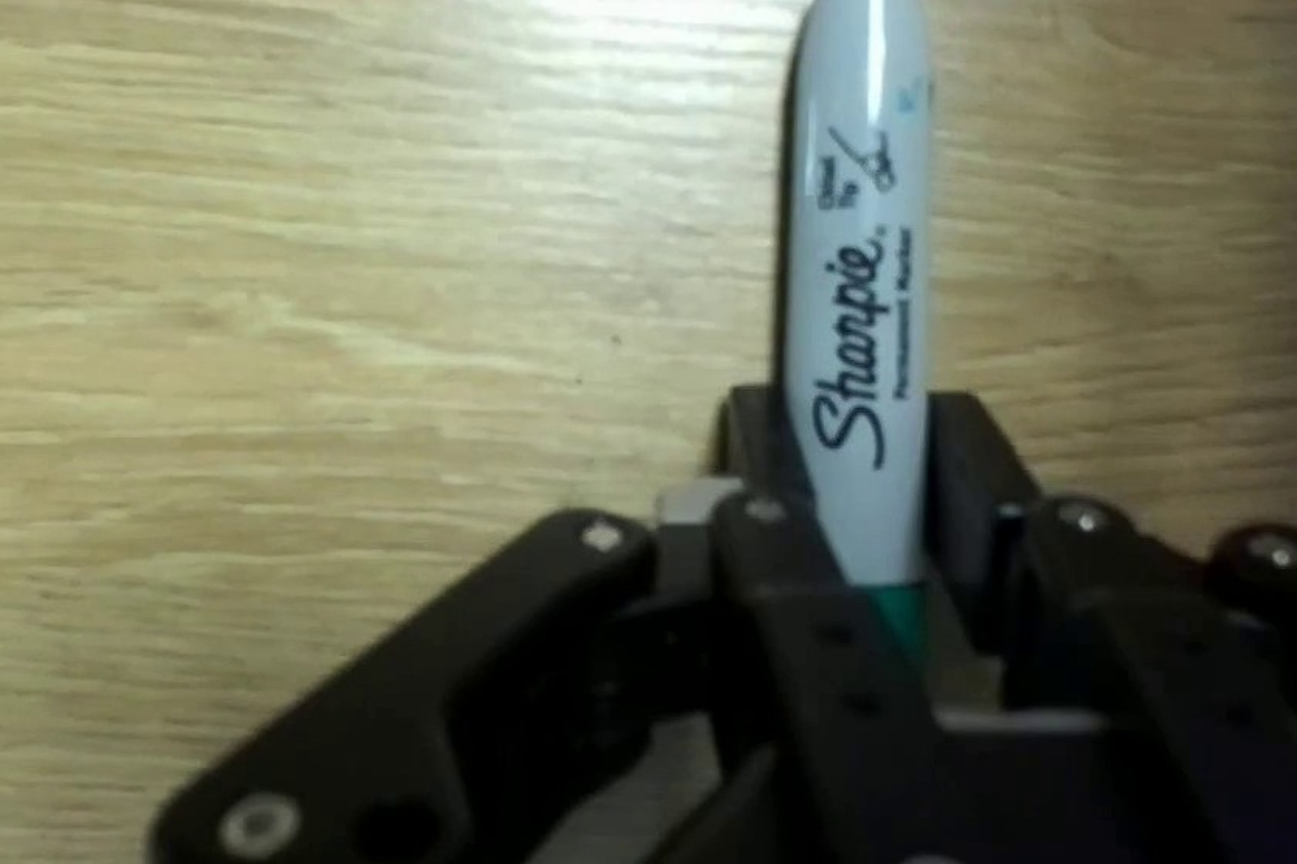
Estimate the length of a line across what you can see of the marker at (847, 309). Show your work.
Actual size ≈ 2.0 cm
Edge pixels: (787, 309), (927, 310)
Size in the image = sqrt((927 - 787)^2 + (310 - 309)^2) = 140 px
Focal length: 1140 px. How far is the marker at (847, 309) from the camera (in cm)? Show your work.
Distance = focal length * actual size / size in the image = 1140 * 2.0 / 140 = 16.3 cm
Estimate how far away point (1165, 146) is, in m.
0.18
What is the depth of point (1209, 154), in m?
0.18
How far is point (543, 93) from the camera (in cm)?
17.0
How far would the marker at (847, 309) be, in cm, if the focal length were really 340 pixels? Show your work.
Distance = focal length * actual size / size in the image = 340 * 2.0 / 140 = 4.9 cm
